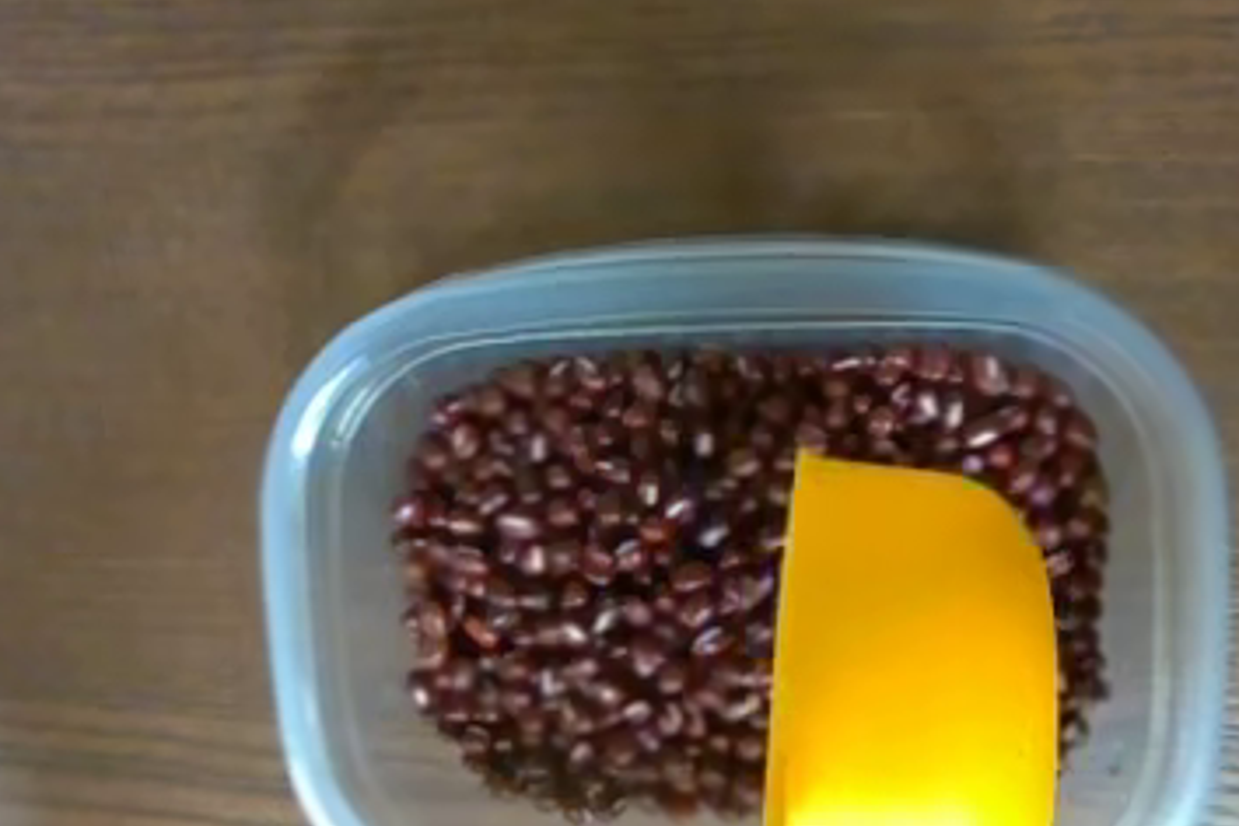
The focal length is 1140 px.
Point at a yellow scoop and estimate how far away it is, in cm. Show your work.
Position in the image: (915, 673)
Opposite edges: (770, 718), (1056, 739)
Apparent span = sqrt((1056 - 770)**2 + (739 - 718)**2) = 287 px
Physical span ~ 3.0 cm
Depth = focal length * physical span / apparent span = 1140 * 3.0 / 287 = 11.9 cm
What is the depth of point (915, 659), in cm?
11.3
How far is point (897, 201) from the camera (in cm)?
24.9
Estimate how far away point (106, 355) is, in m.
0.274
